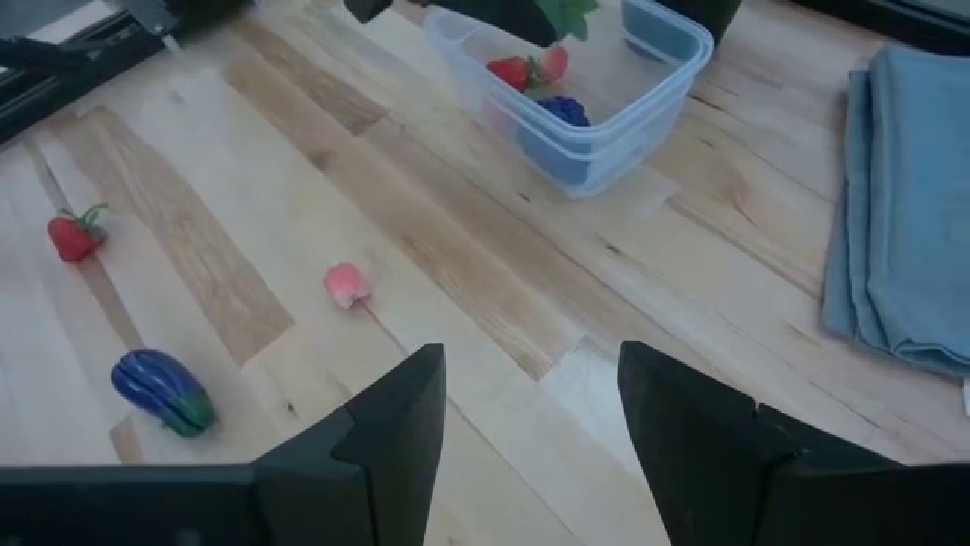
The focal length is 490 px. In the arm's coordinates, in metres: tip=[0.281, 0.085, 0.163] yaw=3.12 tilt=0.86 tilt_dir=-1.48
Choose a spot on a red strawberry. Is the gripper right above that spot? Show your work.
Red strawberry: at (76, 234)
Where the gripper would land: (549, 467)
Gap right in the image ≈ -0.355 m
Gap up in the image ≈ 0.169 m
Image right, in the arm's axes = (cos(yaw), sin(yaw)) = (cos(3.12), sin(3.12)) = (-1.000, 0.022)
Image up, in the arm's axes = (-sin(yaw), cos(yaw)) = (-0.022, -1.000)
Move = gap right × image right + gap up × image up = -0.355 × (-1.000, 0.022) + 0.169 × (-0.022, -1.000) = (0.351, -0.177) m
Target = tip + move = (0.281, 0.085) + (0.351, -0.177) = (0.632, -0.092) m
Distance to move = √(0.351² + (-0.177)²) = 0.393 m
Lined up (within 0.02 m)? 0.393 ≥ 0.02, so no
